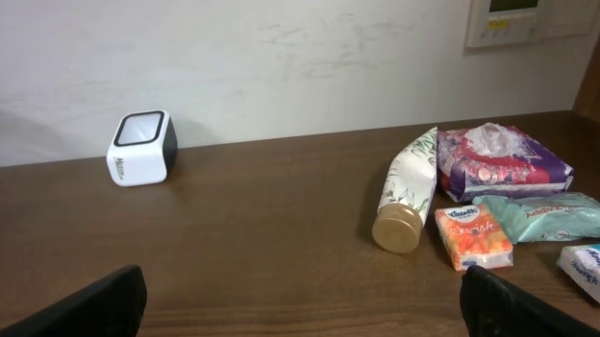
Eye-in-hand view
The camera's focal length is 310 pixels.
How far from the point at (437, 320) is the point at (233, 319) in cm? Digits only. 17.8
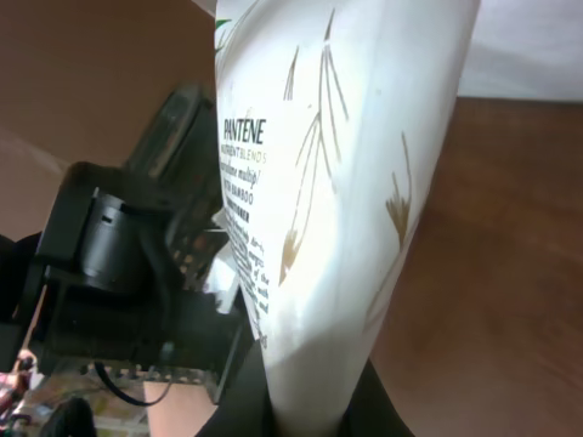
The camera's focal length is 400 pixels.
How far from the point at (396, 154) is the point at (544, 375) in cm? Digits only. 34.0
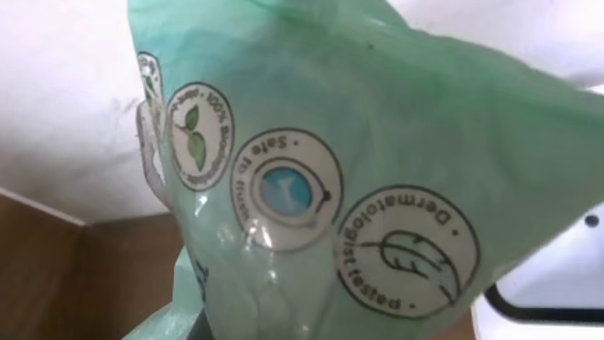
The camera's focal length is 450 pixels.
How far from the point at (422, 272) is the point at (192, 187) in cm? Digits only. 3.6
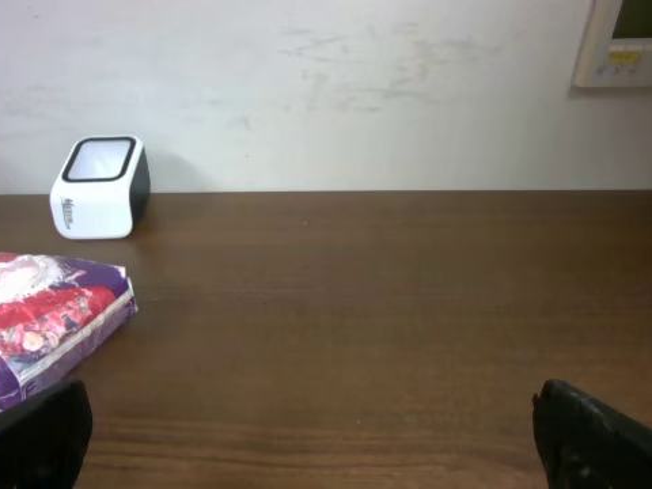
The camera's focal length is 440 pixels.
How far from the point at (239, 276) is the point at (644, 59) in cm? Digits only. 55.4
